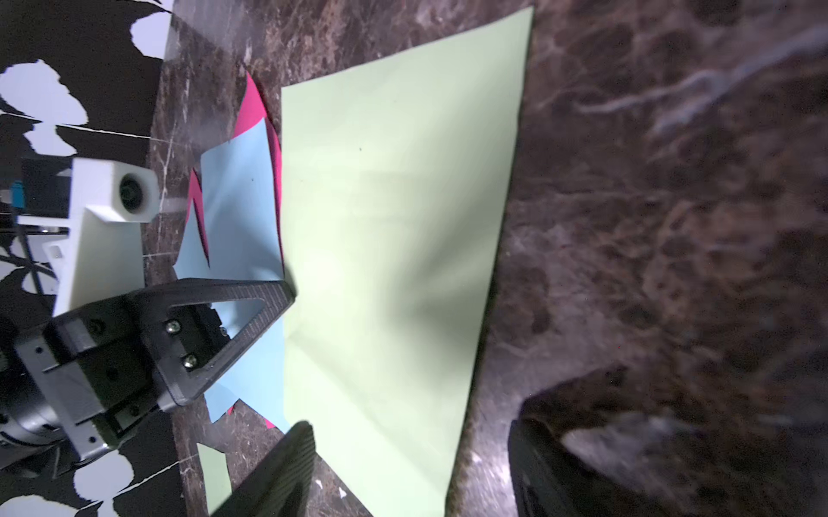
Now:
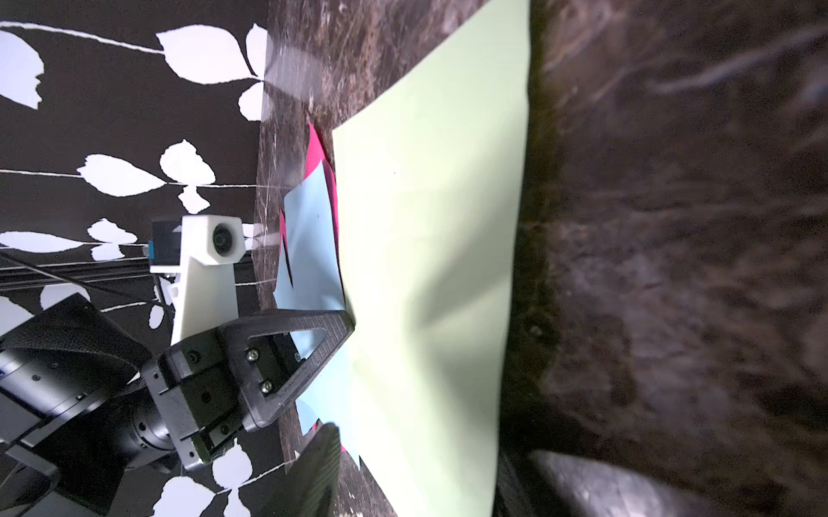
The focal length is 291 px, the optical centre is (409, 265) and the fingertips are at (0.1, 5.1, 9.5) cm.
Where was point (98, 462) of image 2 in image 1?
out of view
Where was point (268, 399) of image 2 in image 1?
[193, 374]
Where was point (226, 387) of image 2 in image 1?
[136, 363]
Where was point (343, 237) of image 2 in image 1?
[286, 205]
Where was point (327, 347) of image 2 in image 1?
[264, 318]
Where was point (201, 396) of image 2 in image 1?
[106, 372]
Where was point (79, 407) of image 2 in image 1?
out of view
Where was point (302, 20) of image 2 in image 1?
out of view
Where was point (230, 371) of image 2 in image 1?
[142, 344]
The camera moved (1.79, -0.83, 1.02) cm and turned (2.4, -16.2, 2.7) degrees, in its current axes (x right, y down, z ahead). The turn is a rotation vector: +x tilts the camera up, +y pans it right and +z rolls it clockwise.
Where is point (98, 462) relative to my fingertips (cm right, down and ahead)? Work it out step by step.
In image 1: out of view, so can't triangulate
Depth: about 17.9 cm
Right of the camera: about -19.2 cm
Down from the camera: about 11.4 cm
From the fingertips = (right, down, depth) - fingertips = (-19.2, 11.4, 17.9) - (0.1, 5.1, 9.5) = (-19.3, 6.3, 8.4) cm
Between the fingers? no
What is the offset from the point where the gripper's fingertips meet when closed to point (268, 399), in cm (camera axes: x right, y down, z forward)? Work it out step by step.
In image 1: (193, 374)
Lens distortion: small
Without the rotation = (193, 374) rotated by (-2.4, 16.2, -2.7) degrees = (303, 378)
Disparity in x = 303 - 268 = 35 px
Pixels from centre = 303 - 409 = -106 px
Depth = (focal length * move right - pixels from centre * move ahead) / disparity = (291 * 1.79 - (-106) * 1.02) / 35 = (520.89 - (-108.12)) / 35 = 629.01 / 35 = 18.0 cm
Right of the camera: about -8.7 cm
Down from the camera: about 7.7 cm
From the fingertips = (right, down, depth) - fingertips = (-8.7, 7.7, 18.0) - (0.1, 5.1, 9.5) = (-8.8, 2.6, 8.5) cm
Between the fingers? no
